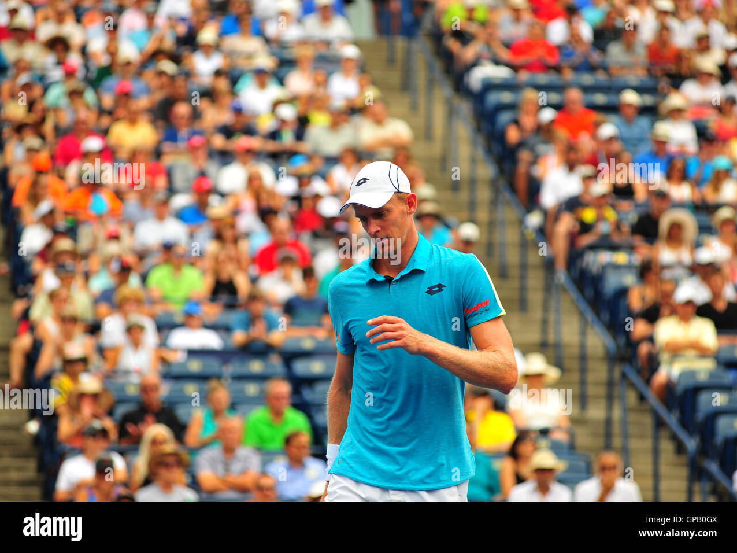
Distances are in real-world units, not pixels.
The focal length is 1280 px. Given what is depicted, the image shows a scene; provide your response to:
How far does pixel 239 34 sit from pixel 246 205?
3758 mm

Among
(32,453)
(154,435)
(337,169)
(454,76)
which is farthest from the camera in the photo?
(454,76)

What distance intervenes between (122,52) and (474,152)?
4413 millimetres

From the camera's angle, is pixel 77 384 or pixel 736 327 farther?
pixel 736 327

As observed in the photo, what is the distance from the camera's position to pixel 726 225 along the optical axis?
12.9 m

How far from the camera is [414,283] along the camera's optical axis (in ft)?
14.9

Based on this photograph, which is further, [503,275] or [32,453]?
[503,275]

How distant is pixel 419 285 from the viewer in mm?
4547

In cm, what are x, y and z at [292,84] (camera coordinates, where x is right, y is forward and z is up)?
(-89, 1512, 226)

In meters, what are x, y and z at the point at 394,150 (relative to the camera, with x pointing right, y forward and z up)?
(0.29, 14.14, 1.38)

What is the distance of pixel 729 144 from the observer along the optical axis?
15.4 meters

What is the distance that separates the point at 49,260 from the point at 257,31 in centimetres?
561

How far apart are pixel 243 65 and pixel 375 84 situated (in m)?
2.18

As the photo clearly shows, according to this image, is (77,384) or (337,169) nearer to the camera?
(77,384)

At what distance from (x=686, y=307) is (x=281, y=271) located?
3.68 m

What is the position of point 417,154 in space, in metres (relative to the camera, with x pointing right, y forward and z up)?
(0.59, 15.51, 1.48)

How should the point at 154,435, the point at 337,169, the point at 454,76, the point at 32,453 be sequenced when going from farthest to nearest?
1. the point at 454,76
2. the point at 337,169
3. the point at 32,453
4. the point at 154,435

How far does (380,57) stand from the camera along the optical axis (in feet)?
58.3

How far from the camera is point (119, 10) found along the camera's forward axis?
16691 millimetres

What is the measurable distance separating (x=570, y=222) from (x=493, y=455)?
3.54 meters

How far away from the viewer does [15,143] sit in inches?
540

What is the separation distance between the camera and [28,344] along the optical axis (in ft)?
36.8

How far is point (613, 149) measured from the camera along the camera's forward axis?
14.2 meters
